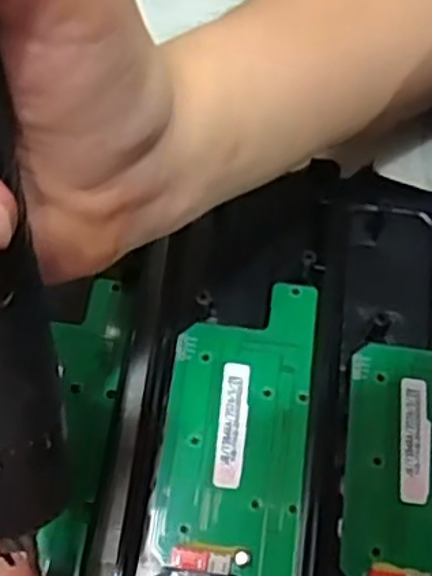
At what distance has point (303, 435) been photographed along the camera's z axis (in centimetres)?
29.8

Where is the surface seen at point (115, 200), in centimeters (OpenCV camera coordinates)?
(-2.3, -1.9, 17.9)

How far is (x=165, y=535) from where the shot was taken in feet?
0.924

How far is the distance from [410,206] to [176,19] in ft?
0.476

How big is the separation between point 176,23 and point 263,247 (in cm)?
12.4

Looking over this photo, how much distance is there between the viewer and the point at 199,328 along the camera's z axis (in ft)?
1.028

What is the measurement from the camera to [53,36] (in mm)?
143

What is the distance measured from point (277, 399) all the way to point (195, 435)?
0.035 m

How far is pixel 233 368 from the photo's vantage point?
307 mm

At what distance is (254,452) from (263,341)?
45 millimetres

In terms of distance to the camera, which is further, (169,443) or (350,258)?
(350,258)

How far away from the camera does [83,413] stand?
302mm

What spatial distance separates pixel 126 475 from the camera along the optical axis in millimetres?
305

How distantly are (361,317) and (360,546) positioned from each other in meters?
0.094

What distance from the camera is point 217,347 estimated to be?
311mm

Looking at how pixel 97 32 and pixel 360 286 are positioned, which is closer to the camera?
pixel 97 32

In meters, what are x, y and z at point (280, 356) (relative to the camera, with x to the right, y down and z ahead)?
(0.026, 0.027, 0.308)

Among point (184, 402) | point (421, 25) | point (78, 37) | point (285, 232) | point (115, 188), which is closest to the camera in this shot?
point (78, 37)

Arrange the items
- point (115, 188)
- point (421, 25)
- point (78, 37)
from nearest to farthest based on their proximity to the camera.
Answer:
1. point (78, 37)
2. point (115, 188)
3. point (421, 25)

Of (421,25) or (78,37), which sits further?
(421,25)

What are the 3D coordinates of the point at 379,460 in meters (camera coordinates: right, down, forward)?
(0.063, 0.066, 0.293)

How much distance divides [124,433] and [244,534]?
63mm

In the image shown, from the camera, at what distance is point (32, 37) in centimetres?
14.4
